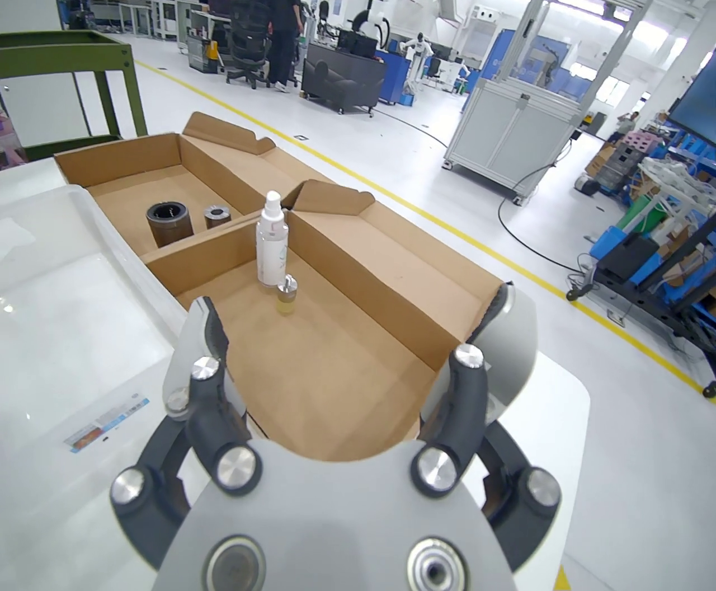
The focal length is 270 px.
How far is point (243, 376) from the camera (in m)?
0.303
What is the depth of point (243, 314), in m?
0.357
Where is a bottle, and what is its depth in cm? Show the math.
Position in the image: (270, 246)
Edges: (255, 238), (287, 238)
Size in pixels = 287 - 255 = 32 px
Physical size ~ 4.0 cm
Depth = focal length * physical size / size in pixels = 270 * 4.0 / 32 = 33.8 cm
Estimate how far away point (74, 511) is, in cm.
19.8
